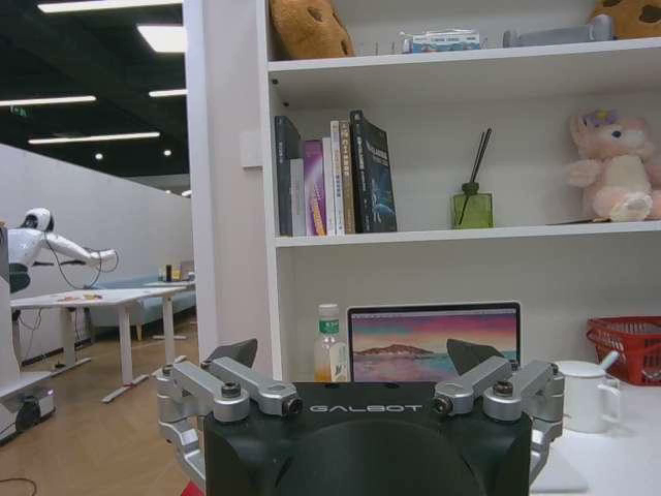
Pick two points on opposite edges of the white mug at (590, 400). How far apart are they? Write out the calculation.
Actual span ≈ 10.9 cm
Edge pixels: (587, 363), (594, 432)
Span in pixels = √((594 - 587)² + (432 - 363)²) = 69 px
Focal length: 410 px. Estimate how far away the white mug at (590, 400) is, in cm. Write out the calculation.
Distance from the camera = focal length · actual span / span in pixels = 410 · 10.9 / 69 = 64.8 cm
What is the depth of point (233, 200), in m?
1.060
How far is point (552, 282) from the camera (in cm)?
101.5
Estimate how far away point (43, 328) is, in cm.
428.7
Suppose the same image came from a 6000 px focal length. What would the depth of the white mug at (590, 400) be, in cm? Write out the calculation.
Distance from the camera = focal length · actual span / span in pixels = 6000 · 10.9 / 69 = 947.8 cm
